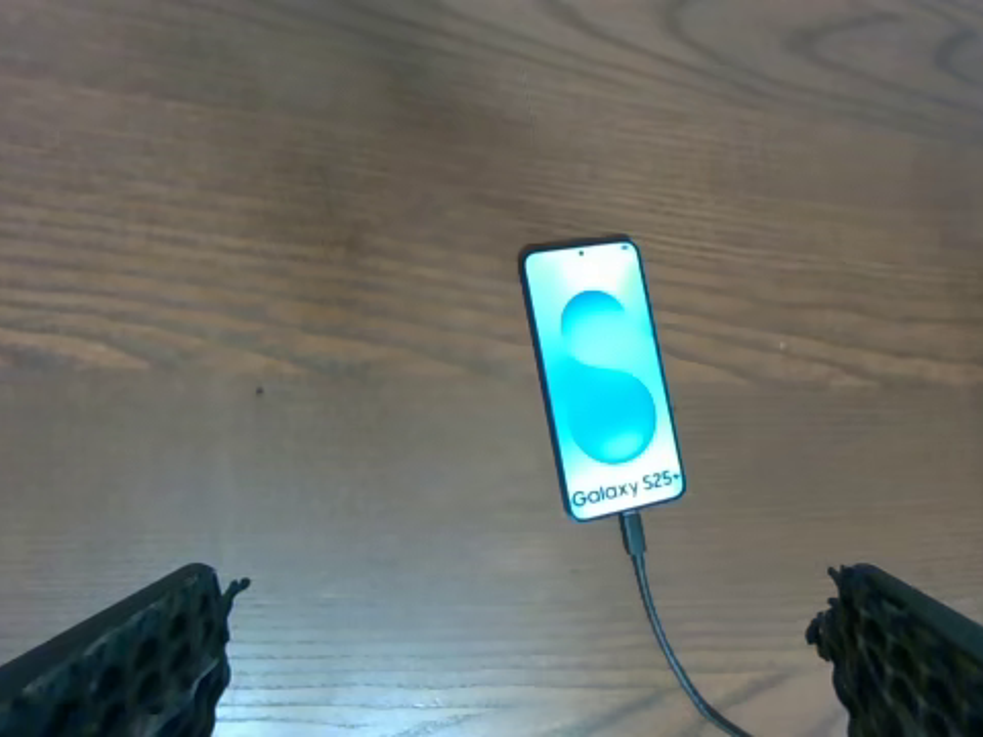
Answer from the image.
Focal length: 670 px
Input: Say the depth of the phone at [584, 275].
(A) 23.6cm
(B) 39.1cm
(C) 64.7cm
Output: (B)
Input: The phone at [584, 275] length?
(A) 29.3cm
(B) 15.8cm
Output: (B)
